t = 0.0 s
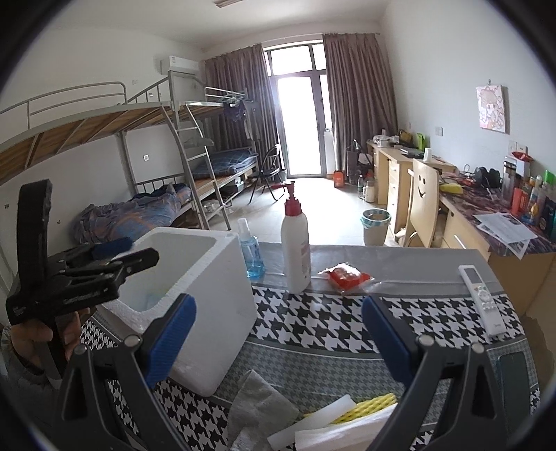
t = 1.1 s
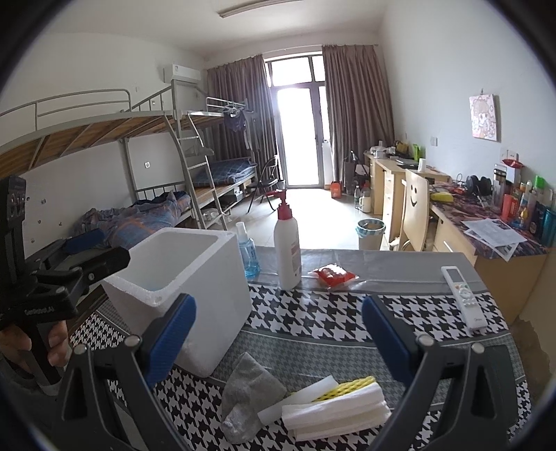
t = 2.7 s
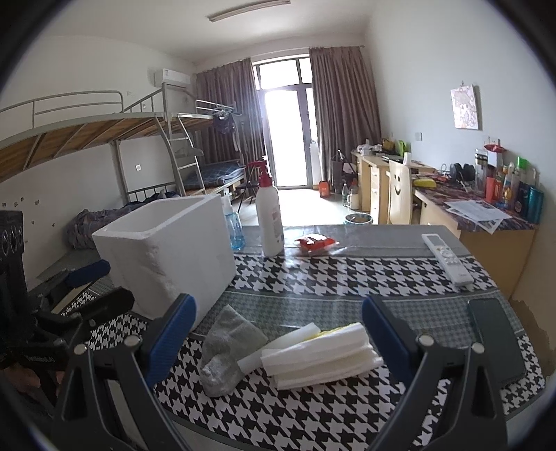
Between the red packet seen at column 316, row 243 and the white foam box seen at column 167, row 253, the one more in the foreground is the white foam box.
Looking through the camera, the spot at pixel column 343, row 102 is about 301.5 centimeters away.
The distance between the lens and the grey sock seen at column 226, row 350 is 23.3 centimeters.
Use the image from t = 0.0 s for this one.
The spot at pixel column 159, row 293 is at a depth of 31.8 centimeters.
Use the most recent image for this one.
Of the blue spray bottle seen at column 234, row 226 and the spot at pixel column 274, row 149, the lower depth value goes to the blue spray bottle seen at column 234, row 226.
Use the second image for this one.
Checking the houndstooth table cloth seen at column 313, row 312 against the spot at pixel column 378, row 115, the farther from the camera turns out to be the spot at pixel column 378, row 115.
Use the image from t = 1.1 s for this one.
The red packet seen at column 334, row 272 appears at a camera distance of 42.2 centimeters.
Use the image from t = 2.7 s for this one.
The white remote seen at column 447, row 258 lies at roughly 31.7 centimeters from the camera.
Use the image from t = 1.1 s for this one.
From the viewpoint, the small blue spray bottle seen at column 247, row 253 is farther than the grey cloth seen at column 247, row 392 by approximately 24.2 centimeters.
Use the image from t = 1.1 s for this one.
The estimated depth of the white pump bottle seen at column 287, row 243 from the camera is 38.4 centimeters.
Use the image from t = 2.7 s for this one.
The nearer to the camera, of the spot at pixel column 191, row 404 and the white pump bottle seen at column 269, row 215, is the spot at pixel column 191, row 404.
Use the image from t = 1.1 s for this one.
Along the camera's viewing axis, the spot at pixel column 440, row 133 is 138.0 centimeters out.
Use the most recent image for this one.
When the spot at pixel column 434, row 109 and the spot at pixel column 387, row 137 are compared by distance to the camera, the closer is the spot at pixel column 434, row 109.
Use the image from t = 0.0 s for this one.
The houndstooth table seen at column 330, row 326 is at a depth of 30.7 centimeters.
